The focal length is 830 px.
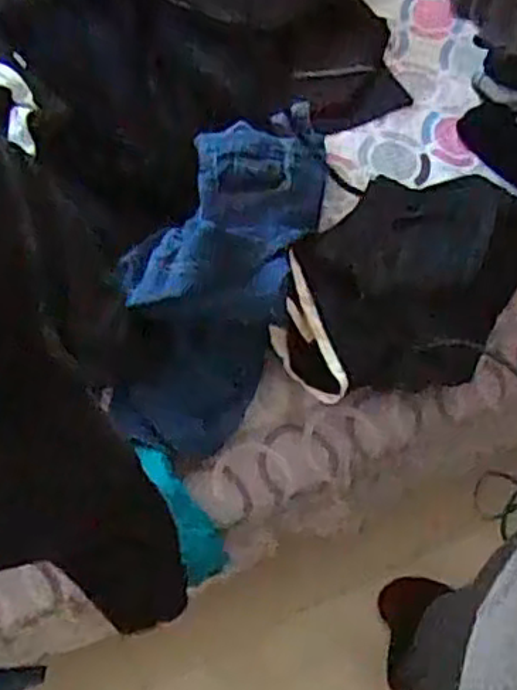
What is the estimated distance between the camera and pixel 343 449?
984 millimetres

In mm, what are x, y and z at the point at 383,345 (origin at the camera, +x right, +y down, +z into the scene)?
(150, 0, 991)

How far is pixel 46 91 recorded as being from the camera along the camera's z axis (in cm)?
107.2

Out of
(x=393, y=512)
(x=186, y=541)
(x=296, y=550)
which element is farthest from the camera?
(x=296, y=550)

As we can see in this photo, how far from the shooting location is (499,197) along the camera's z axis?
1.05 metres

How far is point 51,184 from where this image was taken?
106.9 centimetres

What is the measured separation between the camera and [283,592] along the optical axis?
4.695 feet

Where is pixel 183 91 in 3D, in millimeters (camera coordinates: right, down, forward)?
(-100, -341, 1127)

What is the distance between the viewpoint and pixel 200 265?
0.94 m

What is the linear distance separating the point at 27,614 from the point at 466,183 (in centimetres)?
75.5

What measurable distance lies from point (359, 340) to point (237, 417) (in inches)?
6.75

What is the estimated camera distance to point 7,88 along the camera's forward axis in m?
1.10

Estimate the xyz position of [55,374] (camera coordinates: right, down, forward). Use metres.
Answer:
(-0.229, 0.034, 0.951)

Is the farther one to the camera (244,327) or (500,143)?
(500,143)

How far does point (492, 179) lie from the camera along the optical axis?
3.602 feet

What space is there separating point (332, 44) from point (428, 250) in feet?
1.26

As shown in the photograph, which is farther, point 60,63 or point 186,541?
point 60,63

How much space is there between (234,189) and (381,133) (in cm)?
24.5

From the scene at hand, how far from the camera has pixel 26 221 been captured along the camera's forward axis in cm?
101.1

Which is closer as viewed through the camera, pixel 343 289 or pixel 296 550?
pixel 343 289

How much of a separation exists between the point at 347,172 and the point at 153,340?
39.0 cm

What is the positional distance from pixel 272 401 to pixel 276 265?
160mm

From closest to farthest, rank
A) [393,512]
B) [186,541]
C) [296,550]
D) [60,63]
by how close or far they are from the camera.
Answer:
[186,541]
[60,63]
[393,512]
[296,550]
